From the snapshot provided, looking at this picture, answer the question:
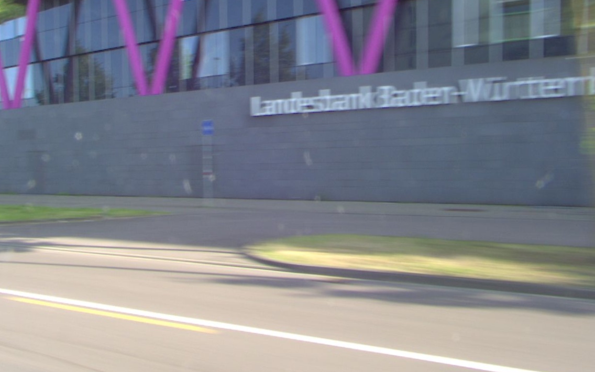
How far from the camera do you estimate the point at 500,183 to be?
18728mm

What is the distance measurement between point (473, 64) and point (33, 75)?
2653cm

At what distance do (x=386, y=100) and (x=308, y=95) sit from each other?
3.31 metres

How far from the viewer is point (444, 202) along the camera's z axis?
19.5 m

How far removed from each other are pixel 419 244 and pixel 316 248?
2161 mm

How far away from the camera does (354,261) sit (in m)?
8.53

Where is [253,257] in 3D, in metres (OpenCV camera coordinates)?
(-0.81, 1.23, 9.23)

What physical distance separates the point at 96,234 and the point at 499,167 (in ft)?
45.1

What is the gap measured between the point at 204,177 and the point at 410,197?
9586 mm

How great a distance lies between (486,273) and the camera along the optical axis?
298 inches

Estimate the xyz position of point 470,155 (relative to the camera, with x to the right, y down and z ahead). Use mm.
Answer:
(6239, -1081, 19120)

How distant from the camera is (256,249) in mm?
9768

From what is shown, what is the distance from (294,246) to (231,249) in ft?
4.39

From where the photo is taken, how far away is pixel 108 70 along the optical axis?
2854 centimetres

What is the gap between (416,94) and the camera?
64.8ft

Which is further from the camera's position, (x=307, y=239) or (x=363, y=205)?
(x=363, y=205)

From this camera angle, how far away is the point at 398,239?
11.1 meters

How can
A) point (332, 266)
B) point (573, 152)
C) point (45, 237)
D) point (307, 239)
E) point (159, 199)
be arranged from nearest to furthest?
1. point (332, 266)
2. point (307, 239)
3. point (45, 237)
4. point (573, 152)
5. point (159, 199)

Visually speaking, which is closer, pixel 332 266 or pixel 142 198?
pixel 332 266

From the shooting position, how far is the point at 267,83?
2410 centimetres

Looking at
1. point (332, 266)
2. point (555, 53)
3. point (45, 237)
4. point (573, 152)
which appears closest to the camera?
point (332, 266)

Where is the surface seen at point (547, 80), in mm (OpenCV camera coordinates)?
(8443, -3454, 17988)

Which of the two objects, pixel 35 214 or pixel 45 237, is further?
pixel 35 214
